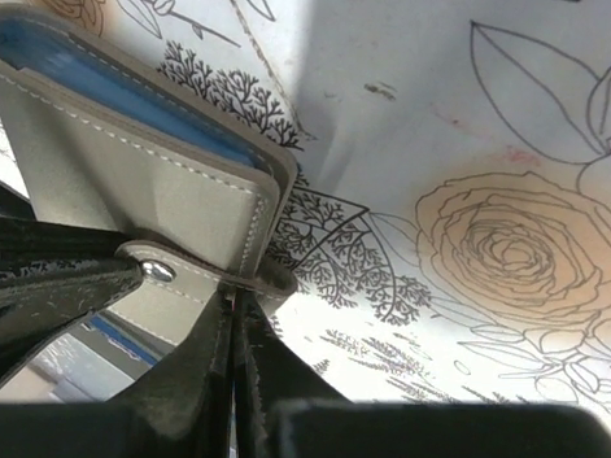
point x=334, y=51/point x=526, y=437 farther from lens: Point x=334, y=51.
point x=392, y=196 range from camera: 109 mm.
point x=20, y=241 range from camera: 116 mm.
point x=117, y=291 z-depth: 142 mm.
depth reading for point x=108, y=4: 108 mm.
point x=392, y=196 to point x=108, y=4 straight line: 67 mm.
point x=317, y=112 depth value: 102 mm.
